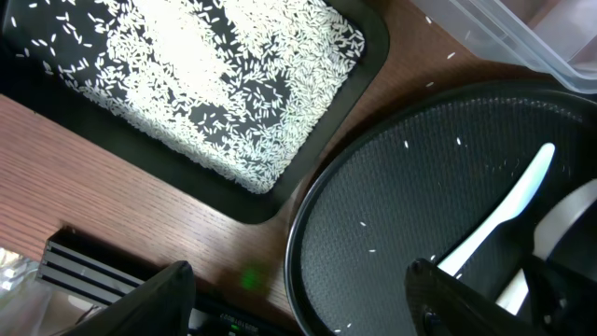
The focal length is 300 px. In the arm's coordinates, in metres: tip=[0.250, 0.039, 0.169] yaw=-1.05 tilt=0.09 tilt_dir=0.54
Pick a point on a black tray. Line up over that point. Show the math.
Black tray: pixel (34, 89)
Where the gripper would land: (300, 134)
Gap right in the picture ≈ -0.213 m
Gap up in the picture ≈ 0.038 m
Picture right, in the arm's axes = (cos(yaw), sin(yaw)) = (cos(-1.05), sin(-1.05)) = (0.498, -0.867)
Picture up, in the arm's axes = (-sin(yaw), cos(yaw)) = (0.867, 0.498)
Move = gap right × picture right + gap up × picture up = -0.213 × (0.498, -0.867) + 0.038 × (0.867, 0.498) = (-0.073, 0.204) m
New position = tip + move = (0.250, 0.039) + (-0.073, 0.204) = (0.177, 0.243) m
Distance to move = √((-0.073)² + 0.204²) = 0.217 m
Lined up before moving (within 0.02 m)? 0.217 ≥ 0.02, so no
